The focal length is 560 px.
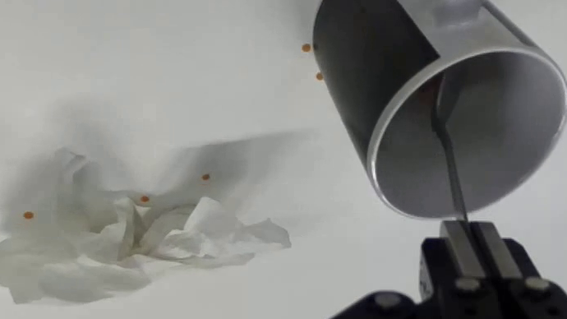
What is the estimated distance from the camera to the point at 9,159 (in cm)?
30.0

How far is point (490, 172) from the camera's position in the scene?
248 millimetres

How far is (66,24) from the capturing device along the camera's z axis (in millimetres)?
262

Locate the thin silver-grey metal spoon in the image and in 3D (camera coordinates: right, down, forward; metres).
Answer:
(454, 169), at (0.076, 0.004, 0.244)

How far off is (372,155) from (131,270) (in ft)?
0.561

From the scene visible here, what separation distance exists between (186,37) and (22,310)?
0.215 metres

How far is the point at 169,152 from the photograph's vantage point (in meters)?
0.318

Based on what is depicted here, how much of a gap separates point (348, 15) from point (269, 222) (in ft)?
0.421

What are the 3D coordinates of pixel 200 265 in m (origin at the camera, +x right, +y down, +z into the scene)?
(-0.048, 0.063, 0.340)

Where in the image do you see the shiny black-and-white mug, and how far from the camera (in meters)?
(375, 62), 0.218 meters

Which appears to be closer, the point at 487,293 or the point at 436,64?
the point at 487,293

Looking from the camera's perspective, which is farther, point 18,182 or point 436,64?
point 18,182

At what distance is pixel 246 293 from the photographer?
16.20 inches

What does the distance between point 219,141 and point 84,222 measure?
84mm

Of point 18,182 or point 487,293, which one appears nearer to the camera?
point 487,293

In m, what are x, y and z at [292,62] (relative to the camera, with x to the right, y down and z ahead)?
(0.006, -0.050, 0.296)

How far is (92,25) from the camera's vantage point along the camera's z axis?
0.265m

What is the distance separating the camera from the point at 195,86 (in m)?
0.294

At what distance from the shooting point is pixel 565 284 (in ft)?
1.677
